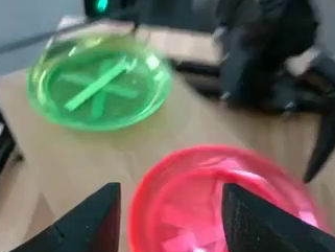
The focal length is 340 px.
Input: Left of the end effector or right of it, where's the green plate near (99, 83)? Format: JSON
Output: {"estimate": "left"}
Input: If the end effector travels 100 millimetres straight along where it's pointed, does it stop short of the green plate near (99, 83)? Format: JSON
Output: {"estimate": true}
